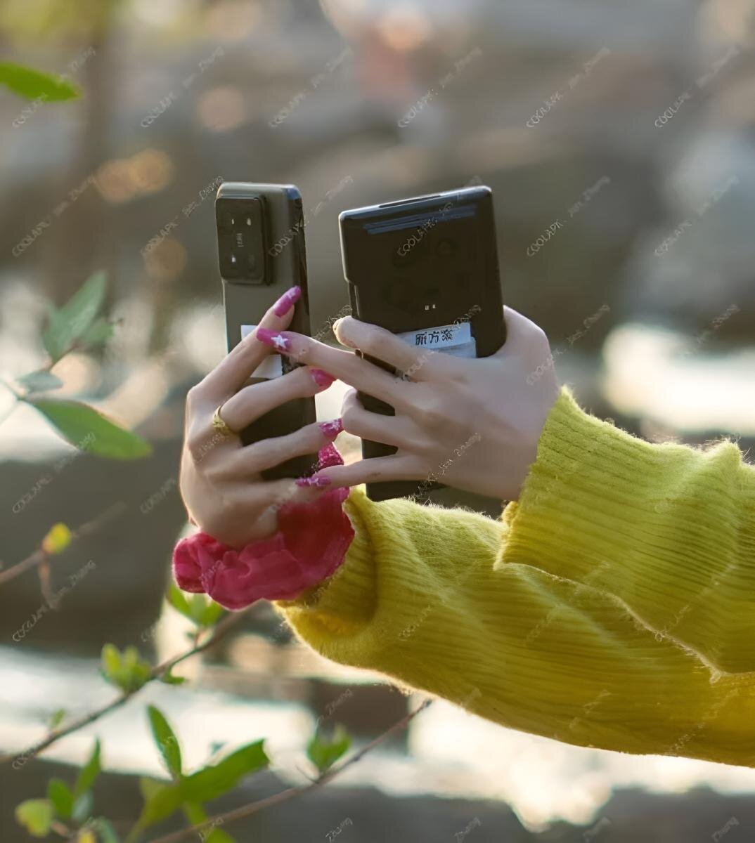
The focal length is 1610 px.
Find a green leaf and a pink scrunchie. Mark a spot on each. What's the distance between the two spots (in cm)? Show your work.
Green leaf: pixel (90, 430), depth ≈ 82.4 cm
Pink scrunchie: pixel (273, 556), depth ≈ 84.8 cm
Offset across the image ≈ 11.3 cm
Depth offset = 84.8 - 82.4 = 2.4 cm
Total distance = √(offset across the image² + depth offset²) = √(11.3² + 2.4²) = 11.6 cm
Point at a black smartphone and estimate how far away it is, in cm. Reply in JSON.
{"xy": [424, 286], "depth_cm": 82.7}
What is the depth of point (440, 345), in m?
0.820
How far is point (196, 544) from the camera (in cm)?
86.0
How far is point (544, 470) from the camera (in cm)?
79.5
